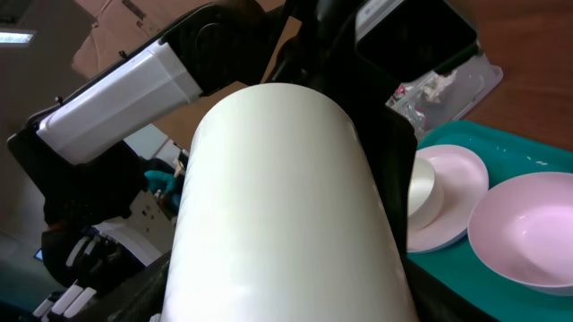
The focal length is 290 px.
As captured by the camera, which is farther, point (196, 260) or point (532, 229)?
point (532, 229)

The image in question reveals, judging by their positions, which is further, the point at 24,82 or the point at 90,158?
the point at 24,82

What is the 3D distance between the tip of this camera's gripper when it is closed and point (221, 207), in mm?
35

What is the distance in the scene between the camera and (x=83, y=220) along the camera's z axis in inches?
12.35

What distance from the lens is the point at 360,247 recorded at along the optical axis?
6.8cm

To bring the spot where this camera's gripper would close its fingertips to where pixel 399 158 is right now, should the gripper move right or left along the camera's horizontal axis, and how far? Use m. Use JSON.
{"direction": "right", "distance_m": 0.058}

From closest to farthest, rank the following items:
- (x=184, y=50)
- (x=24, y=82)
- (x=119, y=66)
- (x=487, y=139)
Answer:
(x=184, y=50)
(x=119, y=66)
(x=487, y=139)
(x=24, y=82)

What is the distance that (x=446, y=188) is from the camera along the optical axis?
1.397ft

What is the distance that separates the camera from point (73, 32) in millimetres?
3374

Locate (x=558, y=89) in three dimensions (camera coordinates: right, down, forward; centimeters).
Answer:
(38.8, -9.9, 40.8)

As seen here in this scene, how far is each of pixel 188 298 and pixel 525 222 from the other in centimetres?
38.4

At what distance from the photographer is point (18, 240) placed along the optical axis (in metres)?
3.533

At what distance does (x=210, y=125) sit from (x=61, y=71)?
4.338 m

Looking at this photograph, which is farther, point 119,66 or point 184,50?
point 119,66

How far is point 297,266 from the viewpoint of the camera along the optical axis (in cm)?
6.0

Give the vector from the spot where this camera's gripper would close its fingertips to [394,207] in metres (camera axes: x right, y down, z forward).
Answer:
(0.051, -0.013, 0.038)

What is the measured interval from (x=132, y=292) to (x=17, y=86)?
453.6 cm

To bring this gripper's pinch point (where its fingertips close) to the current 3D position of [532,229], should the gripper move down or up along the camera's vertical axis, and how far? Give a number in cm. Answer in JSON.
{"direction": "down", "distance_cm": 4.0}

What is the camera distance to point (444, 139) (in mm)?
496

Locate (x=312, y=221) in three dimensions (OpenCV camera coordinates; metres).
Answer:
(0.007, 0.014, 0.068)

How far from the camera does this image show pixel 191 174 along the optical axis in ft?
0.309

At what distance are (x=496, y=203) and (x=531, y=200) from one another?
0.110 ft

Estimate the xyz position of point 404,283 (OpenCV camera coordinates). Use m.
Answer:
(0.031, 0.032, 0.074)

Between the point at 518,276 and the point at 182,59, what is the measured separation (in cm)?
37.3

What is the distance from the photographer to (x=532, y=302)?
0.915 ft

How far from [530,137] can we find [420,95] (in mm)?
191

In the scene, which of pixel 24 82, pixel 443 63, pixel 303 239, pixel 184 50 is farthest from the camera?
pixel 24 82
